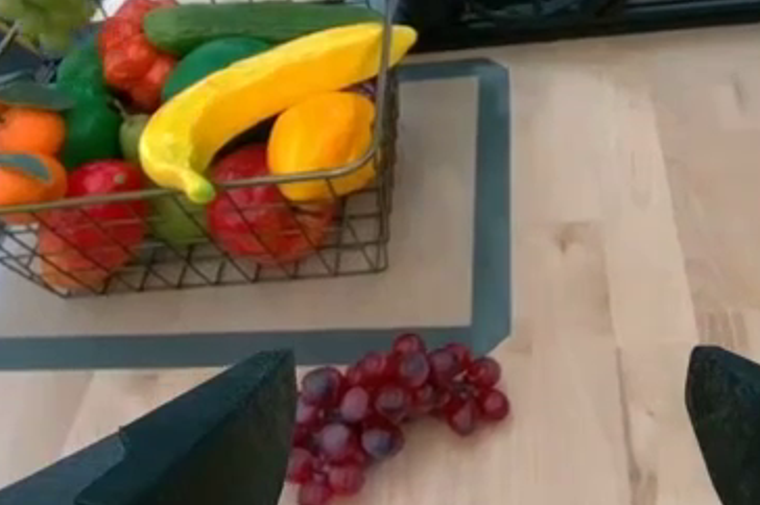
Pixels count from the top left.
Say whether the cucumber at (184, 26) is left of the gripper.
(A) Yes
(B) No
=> A
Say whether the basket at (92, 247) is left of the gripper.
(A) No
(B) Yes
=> B
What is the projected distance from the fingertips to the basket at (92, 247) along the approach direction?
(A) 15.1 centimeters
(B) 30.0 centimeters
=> B
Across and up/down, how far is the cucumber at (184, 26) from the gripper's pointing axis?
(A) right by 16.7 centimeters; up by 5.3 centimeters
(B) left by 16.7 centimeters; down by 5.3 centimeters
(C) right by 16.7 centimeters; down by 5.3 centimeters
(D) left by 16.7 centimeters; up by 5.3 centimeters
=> D
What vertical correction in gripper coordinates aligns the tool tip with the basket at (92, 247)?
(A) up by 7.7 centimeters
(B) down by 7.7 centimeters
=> B
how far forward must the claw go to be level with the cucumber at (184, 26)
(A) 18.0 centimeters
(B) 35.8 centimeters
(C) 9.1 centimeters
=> B
